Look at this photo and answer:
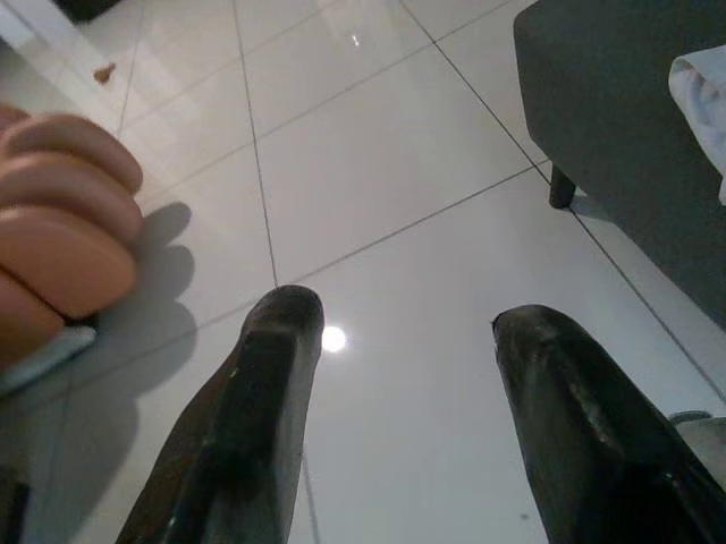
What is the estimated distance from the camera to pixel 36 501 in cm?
90.1

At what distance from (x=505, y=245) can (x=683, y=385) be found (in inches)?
13.26

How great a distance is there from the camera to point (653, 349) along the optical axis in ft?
2.066

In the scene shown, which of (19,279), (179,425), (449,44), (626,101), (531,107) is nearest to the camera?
(179,425)

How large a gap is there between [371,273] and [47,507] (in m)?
0.757

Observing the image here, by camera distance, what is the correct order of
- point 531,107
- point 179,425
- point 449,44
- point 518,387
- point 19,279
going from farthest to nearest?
point 449,44 > point 19,279 > point 531,107 > point 518,387 > point 179,425

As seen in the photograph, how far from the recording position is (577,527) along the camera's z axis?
6.7cm

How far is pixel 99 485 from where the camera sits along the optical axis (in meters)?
0.861

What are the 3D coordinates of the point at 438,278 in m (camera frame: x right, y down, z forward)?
(0.133, 0.014, 0.830)

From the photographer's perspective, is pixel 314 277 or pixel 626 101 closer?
pixel 626 101

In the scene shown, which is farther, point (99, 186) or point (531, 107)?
point (99, 186)

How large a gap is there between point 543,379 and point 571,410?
0.010 metres

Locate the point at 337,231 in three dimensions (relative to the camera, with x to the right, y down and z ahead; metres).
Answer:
(-0.056, -0.083, 0.995)

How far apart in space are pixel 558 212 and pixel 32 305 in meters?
1.046

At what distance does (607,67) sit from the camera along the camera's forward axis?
44.1cm

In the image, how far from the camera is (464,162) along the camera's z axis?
0.951m

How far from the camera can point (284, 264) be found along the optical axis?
3.299ft

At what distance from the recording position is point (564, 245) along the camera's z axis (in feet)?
2.547

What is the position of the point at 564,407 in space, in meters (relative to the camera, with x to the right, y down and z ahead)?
(0.030, 0.021, 0.070)

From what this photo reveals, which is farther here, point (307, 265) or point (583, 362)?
point (307, 265)

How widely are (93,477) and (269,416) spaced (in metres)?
1.024

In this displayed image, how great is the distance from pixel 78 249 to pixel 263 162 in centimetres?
51.0

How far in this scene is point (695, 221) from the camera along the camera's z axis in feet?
1.356
